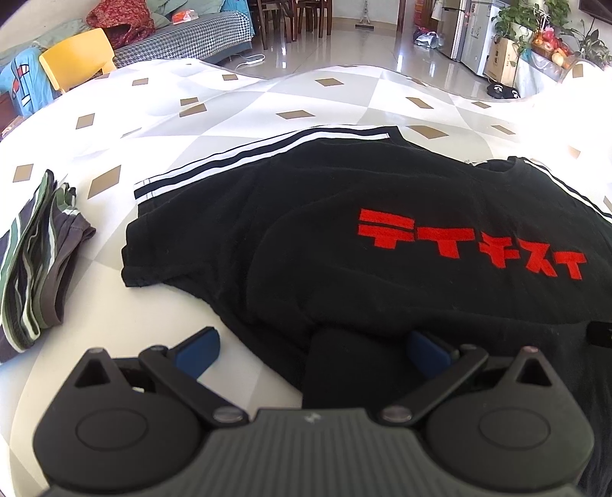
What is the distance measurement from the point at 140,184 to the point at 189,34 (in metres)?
1.397

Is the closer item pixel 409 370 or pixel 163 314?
pixel 409 370

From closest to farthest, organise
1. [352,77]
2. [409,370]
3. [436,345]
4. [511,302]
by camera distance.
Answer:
[436,345] < [409,370] < [511,302] < [352,77]

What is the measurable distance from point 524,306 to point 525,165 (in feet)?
0.628

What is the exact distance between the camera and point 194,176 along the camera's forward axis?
0.758ft

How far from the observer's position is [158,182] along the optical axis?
8.87 inches

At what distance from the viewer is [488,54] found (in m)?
1.410

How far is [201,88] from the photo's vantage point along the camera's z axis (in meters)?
0.591

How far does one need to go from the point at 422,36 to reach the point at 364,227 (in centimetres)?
362.8

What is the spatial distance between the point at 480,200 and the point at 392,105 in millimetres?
283

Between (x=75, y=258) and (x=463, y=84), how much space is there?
232.6 cm

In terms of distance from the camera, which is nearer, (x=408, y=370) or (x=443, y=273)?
(x=408, y=370)

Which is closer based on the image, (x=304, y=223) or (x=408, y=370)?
(x=408, y=370)

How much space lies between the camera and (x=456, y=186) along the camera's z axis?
0.699ft

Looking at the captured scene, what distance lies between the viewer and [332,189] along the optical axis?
21.2cm

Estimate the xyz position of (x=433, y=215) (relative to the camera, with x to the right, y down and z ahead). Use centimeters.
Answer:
(9.2, -3.6, 20.0)

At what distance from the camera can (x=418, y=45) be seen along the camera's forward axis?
97.33 inches

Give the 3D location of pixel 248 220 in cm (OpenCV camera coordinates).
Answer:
(-4.5, -3.0, 19.4)

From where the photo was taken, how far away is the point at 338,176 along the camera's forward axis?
21.7cm

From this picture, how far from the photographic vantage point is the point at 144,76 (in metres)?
0.532

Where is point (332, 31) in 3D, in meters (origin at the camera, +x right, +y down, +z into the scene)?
(0.242, -2.762, 2.570)

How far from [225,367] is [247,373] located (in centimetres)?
1.3

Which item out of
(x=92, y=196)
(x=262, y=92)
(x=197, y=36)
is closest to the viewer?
(x=92, y=196)
